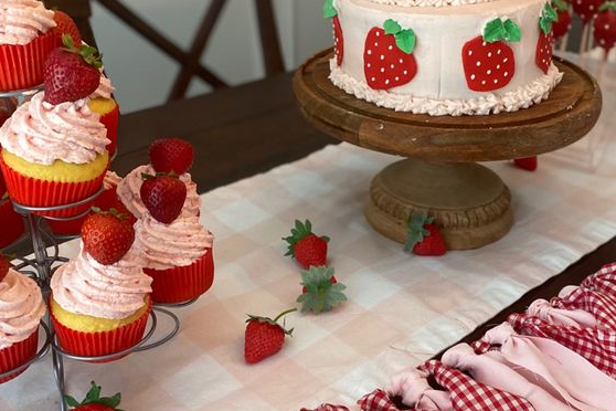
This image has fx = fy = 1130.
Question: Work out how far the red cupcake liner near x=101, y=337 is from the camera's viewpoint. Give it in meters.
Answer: 0.730 m.

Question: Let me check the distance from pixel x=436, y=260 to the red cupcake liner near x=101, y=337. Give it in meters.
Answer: 0.349 m.

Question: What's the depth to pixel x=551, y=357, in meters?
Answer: 0.821 m.

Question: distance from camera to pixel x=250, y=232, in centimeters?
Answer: 101.9 cm.

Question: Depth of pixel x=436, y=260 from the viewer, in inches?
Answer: 39.1 in.

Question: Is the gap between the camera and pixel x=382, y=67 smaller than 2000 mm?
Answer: Yep.

